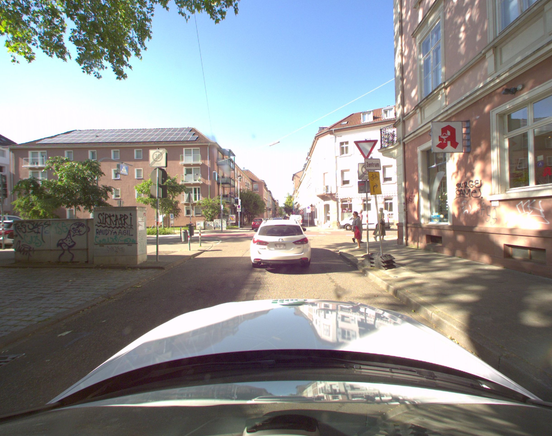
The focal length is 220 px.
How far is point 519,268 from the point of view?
436cm

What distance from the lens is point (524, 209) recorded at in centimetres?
430

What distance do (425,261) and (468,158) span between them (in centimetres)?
295

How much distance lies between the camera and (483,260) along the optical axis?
518 centimetres

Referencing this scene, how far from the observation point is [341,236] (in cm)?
1529

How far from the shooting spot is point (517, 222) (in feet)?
14.6

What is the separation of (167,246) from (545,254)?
13.2 meters

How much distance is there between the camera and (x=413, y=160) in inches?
320

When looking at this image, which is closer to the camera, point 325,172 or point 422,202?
point 422,202

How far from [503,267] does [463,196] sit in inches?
80.7

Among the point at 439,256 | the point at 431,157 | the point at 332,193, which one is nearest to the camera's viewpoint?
the point at 439,256

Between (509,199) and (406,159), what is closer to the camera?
(509,199)

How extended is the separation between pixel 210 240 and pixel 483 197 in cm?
1354

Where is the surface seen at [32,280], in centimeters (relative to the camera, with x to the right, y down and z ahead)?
(-612, 155, 589)

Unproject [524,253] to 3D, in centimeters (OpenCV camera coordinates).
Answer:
(521, 73, 435)

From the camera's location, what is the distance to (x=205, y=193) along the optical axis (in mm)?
32188

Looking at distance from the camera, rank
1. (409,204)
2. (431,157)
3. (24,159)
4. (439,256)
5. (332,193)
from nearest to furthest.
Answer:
1. (439,256)
2. (431,157)
3. (409,204)
4. (332,193)
5. (24,159)

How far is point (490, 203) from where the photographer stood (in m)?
5.01

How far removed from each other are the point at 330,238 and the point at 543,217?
1042 cm

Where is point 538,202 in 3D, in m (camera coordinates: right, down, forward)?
(5.13, -0.30, 4.03)

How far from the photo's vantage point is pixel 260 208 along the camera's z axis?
42710 mm

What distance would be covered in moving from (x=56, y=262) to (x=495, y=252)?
497 inches
